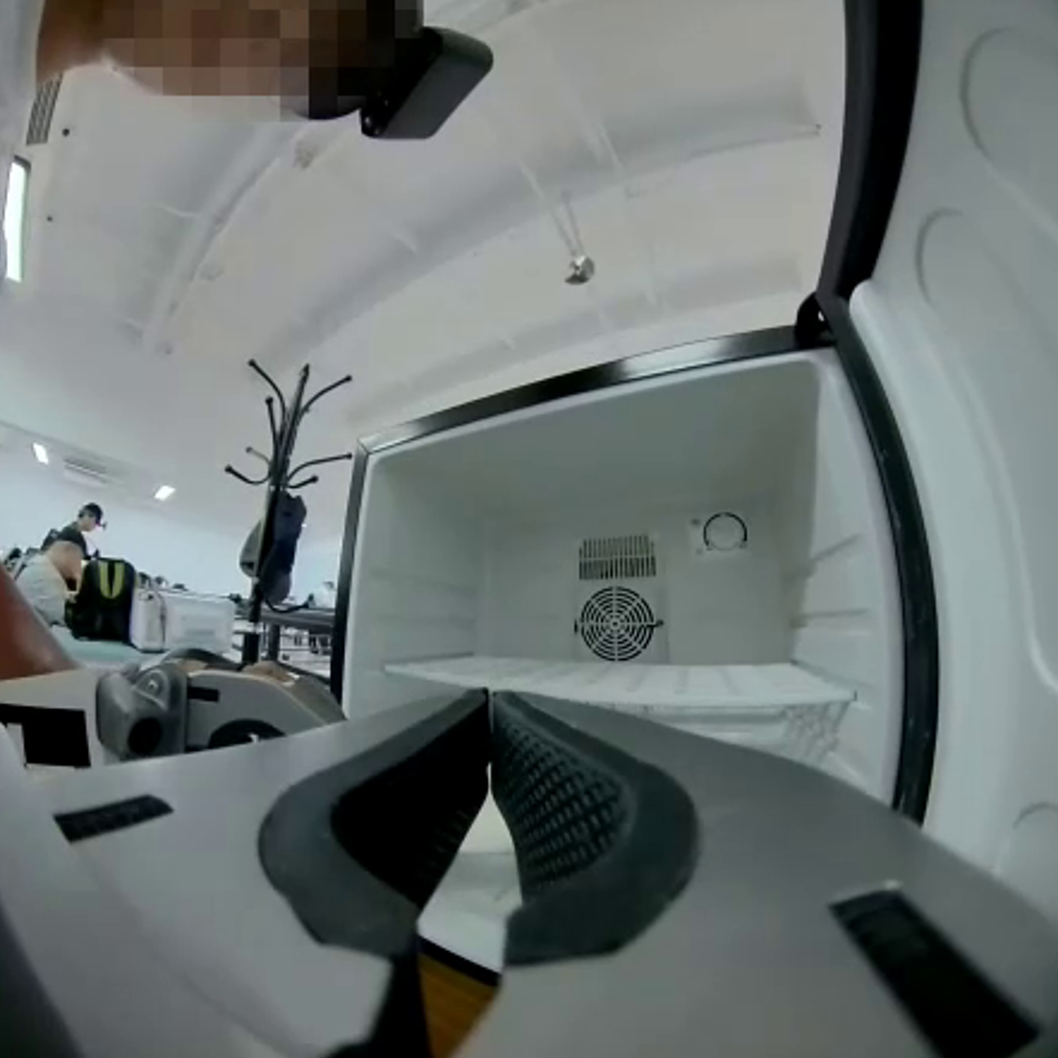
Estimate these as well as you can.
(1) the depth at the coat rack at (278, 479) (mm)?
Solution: It's 940 millimetres away.
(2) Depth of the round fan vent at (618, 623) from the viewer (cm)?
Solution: About 37.9 centimetres.
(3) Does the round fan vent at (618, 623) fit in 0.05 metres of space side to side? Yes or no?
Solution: no
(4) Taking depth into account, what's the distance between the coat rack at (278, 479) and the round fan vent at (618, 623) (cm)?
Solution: That's roughly 95.1 centimetres.
